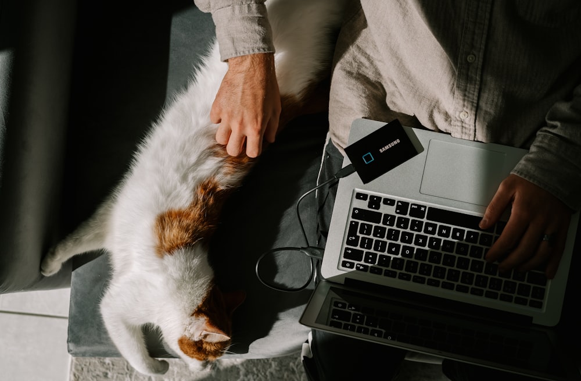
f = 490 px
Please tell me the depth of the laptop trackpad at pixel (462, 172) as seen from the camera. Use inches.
about 25.3 in
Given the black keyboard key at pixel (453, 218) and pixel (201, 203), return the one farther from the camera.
pixel (201, 203)
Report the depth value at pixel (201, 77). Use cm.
about 77.8 cm
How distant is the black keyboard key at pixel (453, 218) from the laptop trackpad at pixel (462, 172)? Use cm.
about 6.3 cm
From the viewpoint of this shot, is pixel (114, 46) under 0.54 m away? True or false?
false
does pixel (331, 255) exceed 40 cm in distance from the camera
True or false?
true
